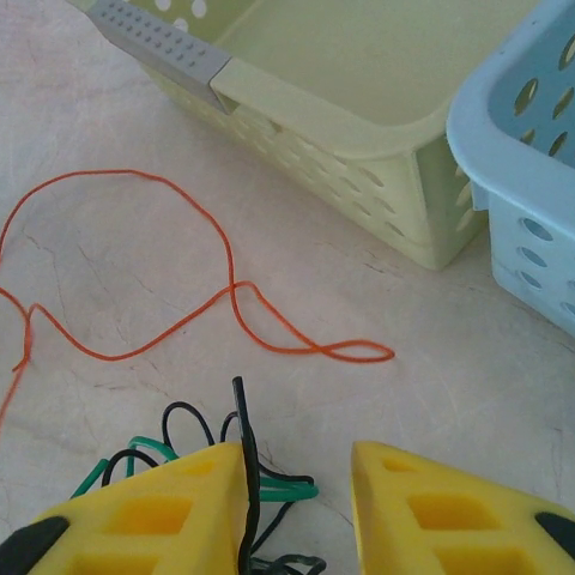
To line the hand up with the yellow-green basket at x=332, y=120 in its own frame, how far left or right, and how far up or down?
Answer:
0.8 centimeters to the right, 6.0 centimeters up.
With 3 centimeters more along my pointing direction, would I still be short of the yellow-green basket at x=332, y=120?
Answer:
Yep.
